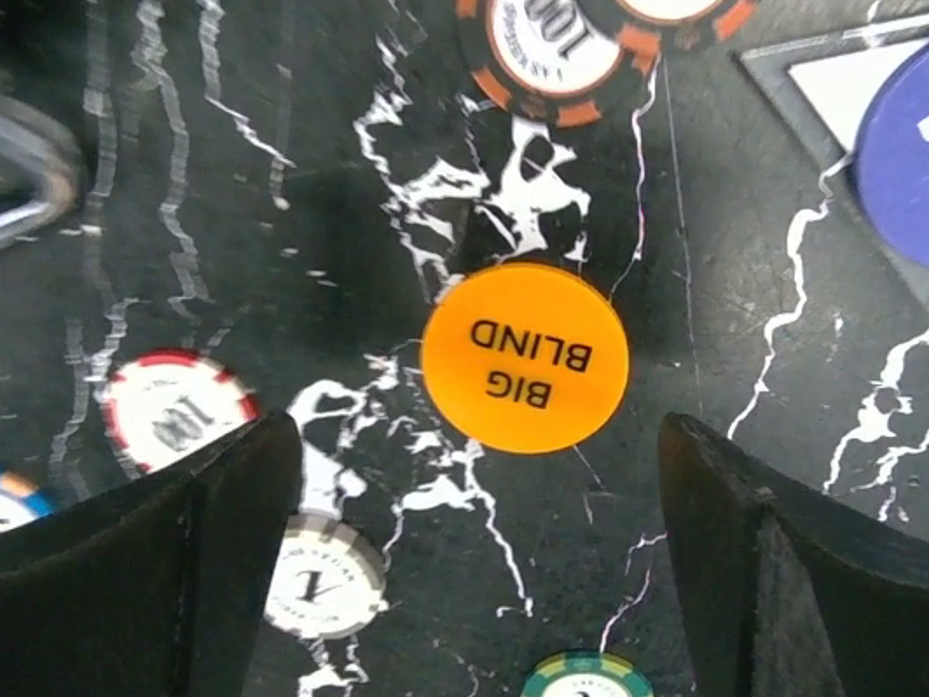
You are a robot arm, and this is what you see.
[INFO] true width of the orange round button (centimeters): 4.7
